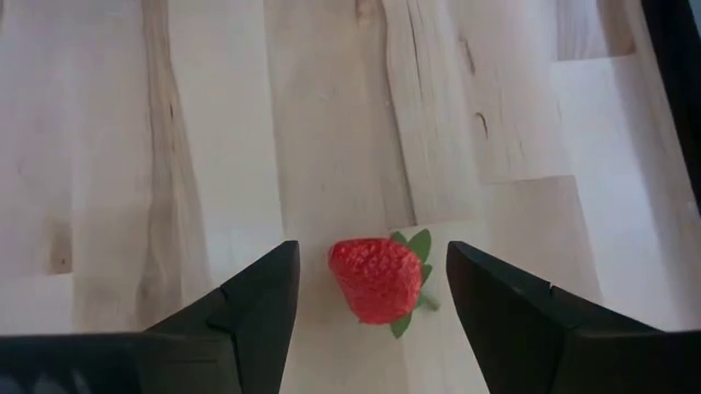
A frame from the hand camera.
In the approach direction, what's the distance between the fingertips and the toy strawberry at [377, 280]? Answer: 0.010 metres or so.
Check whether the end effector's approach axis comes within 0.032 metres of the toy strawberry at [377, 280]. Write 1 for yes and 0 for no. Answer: 1
